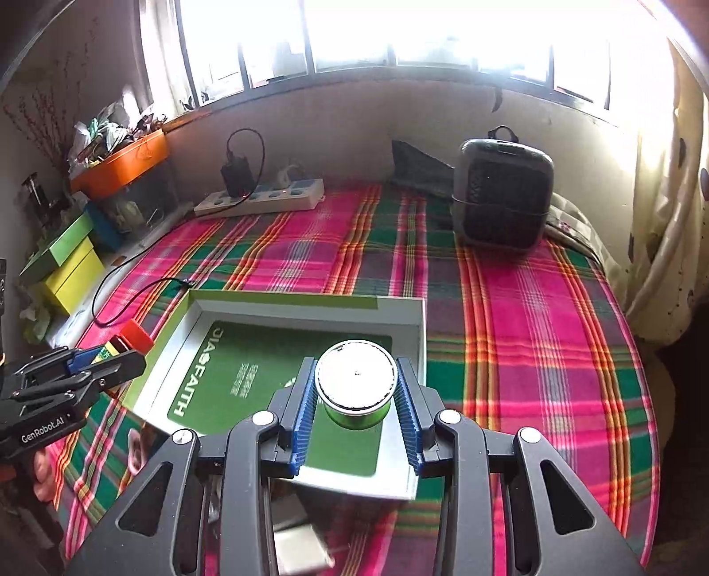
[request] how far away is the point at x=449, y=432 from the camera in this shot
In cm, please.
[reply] 7.0 centimetres.
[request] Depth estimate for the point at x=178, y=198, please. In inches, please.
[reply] 22.4 inches.
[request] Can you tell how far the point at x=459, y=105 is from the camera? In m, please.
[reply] 0.338 metres.
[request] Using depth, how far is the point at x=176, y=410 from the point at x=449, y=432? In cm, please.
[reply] 23.4 centimetres.
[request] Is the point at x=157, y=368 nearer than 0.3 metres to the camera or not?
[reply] Yes.
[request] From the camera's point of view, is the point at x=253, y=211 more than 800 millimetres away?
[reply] No.
